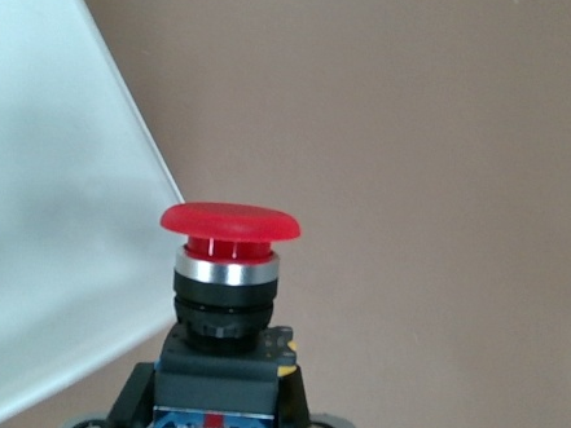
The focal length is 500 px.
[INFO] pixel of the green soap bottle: Not in this picture
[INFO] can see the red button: Y
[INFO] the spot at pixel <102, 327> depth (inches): 10.8
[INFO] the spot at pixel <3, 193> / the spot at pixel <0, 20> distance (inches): 3.7
